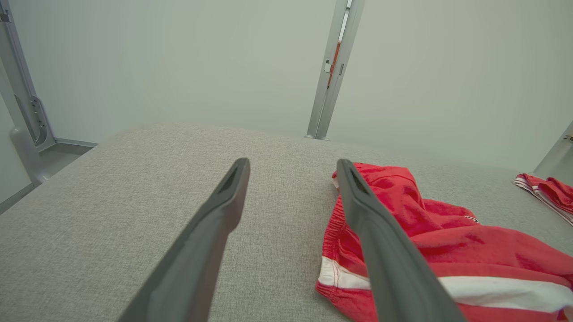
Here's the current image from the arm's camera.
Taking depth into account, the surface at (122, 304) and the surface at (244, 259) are 10.1 cm apart.
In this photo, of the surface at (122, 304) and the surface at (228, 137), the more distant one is the surface at (228, 137).
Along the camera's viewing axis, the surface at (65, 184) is 26.6 cm out.
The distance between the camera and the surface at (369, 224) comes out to 7.3 cm.
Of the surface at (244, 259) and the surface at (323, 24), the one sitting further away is the surface at (323, 24).
